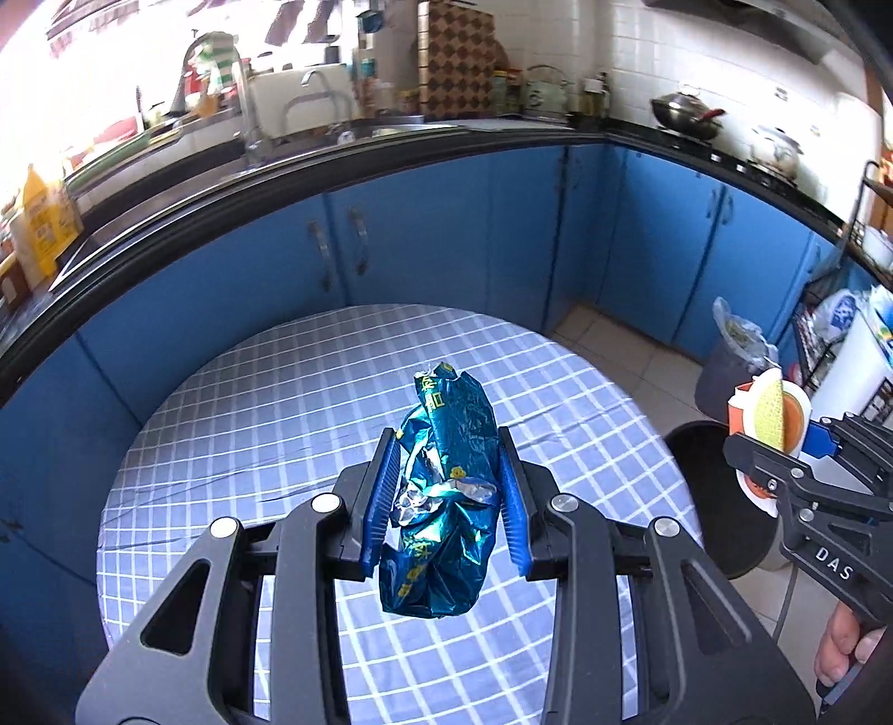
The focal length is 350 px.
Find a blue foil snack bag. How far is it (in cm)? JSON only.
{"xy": [445, 515], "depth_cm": 8.3}
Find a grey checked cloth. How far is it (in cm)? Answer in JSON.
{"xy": [262, 431], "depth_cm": 29.1}
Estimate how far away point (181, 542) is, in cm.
19.9
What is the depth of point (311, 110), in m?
0.65
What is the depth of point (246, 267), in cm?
36.2
